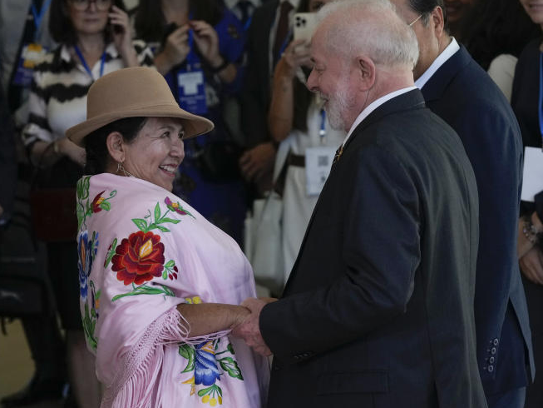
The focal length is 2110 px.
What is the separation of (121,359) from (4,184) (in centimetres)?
386

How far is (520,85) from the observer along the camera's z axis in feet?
26.0

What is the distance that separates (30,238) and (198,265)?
5938 mm

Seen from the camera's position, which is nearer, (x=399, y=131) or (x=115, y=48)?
(x=399, y=131)

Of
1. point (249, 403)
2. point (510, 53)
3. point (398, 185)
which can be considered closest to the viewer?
point (398, 185)

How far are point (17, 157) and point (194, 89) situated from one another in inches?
40.2

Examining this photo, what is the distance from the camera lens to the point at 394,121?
432cm

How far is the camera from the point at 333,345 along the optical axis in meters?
4.34

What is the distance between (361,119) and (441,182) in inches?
10.3

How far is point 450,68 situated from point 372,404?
1.33m

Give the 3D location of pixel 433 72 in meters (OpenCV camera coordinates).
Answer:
(0.41, -0.34, 5.39)

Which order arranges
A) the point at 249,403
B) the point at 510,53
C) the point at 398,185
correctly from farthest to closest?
the point at 510,53, the point at 249,403, the point at 398,185

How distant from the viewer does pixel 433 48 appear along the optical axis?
5.40m

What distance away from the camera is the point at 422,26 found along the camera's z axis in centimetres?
539

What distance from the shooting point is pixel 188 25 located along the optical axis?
31.8ft

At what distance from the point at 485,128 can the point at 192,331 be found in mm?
907

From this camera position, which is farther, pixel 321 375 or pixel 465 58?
pixel 465 58

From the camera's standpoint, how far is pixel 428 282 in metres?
4.28

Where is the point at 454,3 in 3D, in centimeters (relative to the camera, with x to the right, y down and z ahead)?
(85, -93, 985)

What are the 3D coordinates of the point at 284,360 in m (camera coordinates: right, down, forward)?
(0.03, 0.33, 4.50)

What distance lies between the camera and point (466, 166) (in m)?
4.59

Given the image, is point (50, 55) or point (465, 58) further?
point (50, 55)

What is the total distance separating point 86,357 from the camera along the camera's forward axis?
29.0 feet
